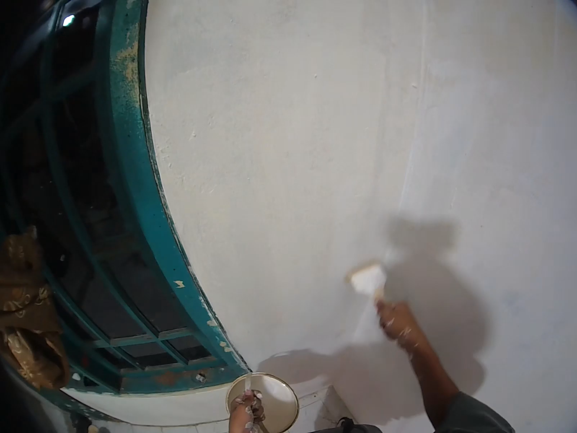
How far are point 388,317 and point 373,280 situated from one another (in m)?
0.094

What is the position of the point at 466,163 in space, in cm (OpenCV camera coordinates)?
(26.7, -8.4, 24.9)

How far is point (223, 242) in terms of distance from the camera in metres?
0.309

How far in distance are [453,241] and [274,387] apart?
664 millimetres

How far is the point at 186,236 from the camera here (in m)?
0.280

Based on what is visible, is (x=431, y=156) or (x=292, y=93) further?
(x=431, y=156)

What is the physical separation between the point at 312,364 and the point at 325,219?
27.52 inches

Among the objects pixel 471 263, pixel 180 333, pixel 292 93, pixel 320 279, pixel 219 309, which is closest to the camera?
pixel 292 93

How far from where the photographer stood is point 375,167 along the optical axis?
13.43 inches

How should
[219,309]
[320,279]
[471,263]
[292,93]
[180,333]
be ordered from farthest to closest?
[180,333], [320,279], [219,309], [471,263], [292,93]

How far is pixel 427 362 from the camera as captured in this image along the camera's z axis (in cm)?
27.3

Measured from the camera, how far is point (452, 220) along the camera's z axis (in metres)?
0.299

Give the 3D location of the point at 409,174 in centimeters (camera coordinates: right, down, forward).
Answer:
(22.6, -8.1, 36.9)

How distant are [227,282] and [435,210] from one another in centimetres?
38.0

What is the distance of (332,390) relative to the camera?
3.810 feet

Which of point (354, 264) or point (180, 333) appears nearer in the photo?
point (354, 264)

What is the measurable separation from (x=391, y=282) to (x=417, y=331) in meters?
0.193

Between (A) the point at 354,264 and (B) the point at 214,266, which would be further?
(A) the point at 354,264

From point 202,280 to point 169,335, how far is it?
1.095 feet

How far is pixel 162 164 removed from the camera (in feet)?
0.731

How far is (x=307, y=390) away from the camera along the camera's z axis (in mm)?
1048

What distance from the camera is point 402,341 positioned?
1.039 feet

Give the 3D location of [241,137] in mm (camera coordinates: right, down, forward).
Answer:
(-56, -93, 246)
